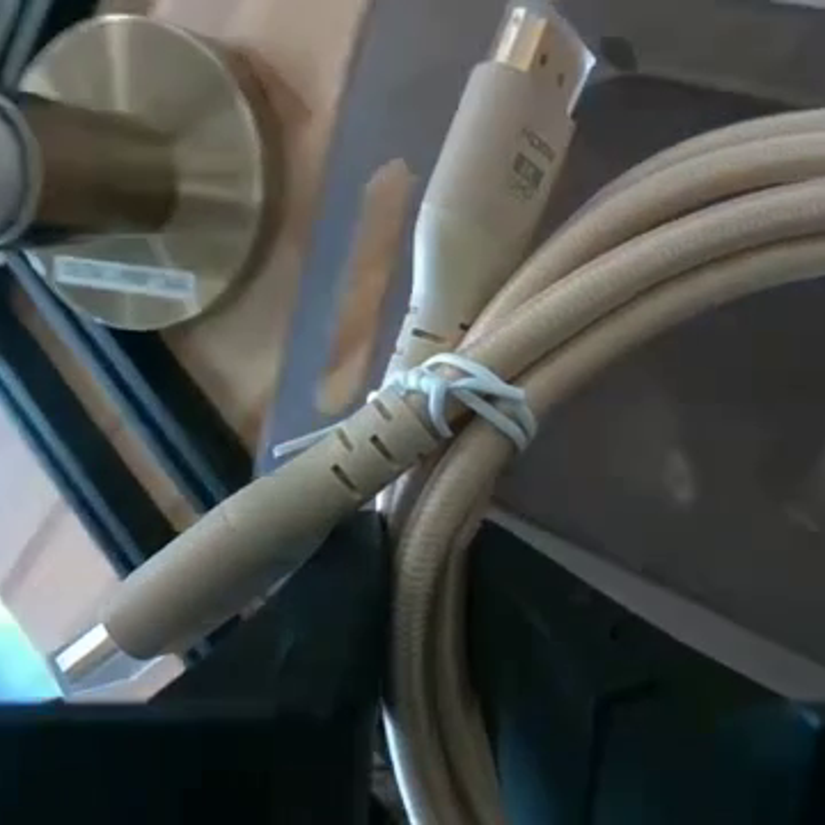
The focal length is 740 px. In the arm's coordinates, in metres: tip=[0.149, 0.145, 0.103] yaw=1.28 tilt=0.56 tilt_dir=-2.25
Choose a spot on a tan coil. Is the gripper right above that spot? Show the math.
Tan coil: at (624, 299)
Going straight down, the gripper lands at: (593, 434)
Error right in the picture ≈ 0.028 m
Error up in the picture ≈ 0.036 m
Picture right, in the arm's axes = (cos(yaw), sin(yaw)) = (cos(1.28), sin(1.28)) = (0.287, 0.958)
Picture up, in the arm's axes = (-sin(yaw), cos(yaw)) = (-0.958, 0.287)
Move = error right × picture right + error up × picture up = 0.028 × (0.287, 0.958) + 0.036 × (-0.958, 0.287) = (-0.026, 0.037) m
New position = tip + move = (0.149, 0.145) + (-0.026, 0.037) = (0.123, 0.182) m
Distance to move = √((-0.026)² + 0.037²) = 0.045 m
Lined up (within 0.02 m)? 0.045 ≥ 0.02, so no
